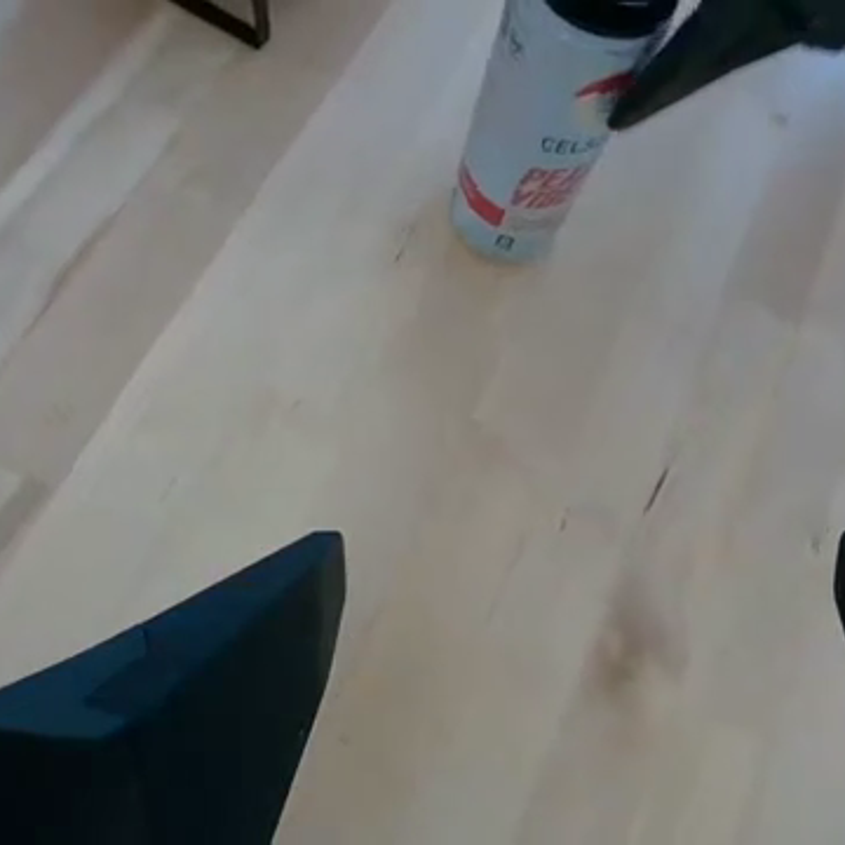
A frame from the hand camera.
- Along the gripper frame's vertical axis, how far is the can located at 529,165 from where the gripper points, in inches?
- Move the gripper 2.0 in up.
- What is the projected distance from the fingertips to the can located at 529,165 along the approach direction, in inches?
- Close to 8.9 in.
